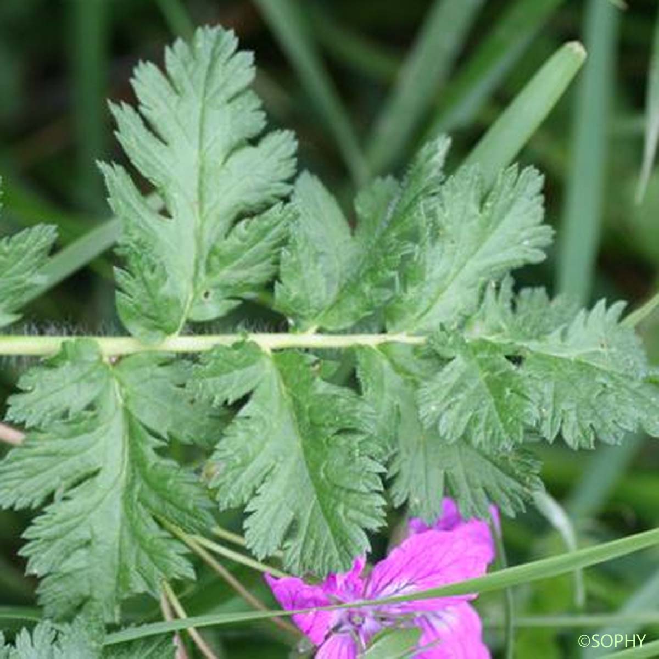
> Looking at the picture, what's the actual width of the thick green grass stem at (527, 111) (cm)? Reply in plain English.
To fit around the thick green grass stem at (527, 111), the fingers should spread 0.4 cm.
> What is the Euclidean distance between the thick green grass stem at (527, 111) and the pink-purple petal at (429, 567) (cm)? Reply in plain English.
The pink-purple petal at (429, 567) lies at a distance from the thick green grass stem at (527, 111) of about 6.4 cm.
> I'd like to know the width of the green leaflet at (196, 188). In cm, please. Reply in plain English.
The estimated width of the green leaflet at (196, 188) is 2.0 cm.
